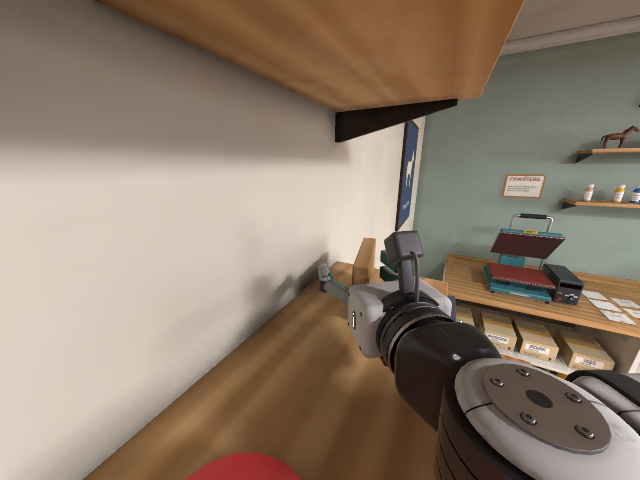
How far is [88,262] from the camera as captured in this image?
0.162 meters

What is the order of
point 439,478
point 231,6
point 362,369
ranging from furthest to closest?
point 362,369, point 231,6, point 439,478

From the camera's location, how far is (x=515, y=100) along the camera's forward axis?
1573 mm

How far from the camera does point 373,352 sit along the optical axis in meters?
0.203

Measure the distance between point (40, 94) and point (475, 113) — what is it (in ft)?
7.130

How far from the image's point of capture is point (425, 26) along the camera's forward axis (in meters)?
0.176

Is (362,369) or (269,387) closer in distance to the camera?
(269,387)

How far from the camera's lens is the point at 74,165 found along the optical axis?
0.149m

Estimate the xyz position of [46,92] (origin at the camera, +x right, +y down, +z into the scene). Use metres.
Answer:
(-0.157, -0.085, 0.135)

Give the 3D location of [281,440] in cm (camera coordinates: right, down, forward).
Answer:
(-3.3, 16.9, 19.8)

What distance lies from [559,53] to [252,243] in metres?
2.224

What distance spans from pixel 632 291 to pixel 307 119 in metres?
2.368

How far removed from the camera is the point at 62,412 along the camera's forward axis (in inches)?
6.31

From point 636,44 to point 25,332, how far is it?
98.62 inches

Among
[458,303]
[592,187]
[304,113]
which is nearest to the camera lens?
[304,113]

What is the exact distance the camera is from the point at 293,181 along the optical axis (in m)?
0.366

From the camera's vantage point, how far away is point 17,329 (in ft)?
0.451

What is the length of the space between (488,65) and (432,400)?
31.9cm

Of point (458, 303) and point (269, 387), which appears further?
point (458, 303)

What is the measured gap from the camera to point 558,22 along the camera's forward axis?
1.297 m

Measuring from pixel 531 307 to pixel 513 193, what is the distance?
0.833 m

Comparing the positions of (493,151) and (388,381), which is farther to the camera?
(493,151)

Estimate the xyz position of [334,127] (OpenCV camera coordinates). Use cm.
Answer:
(2.9, -22.3, 46.6)
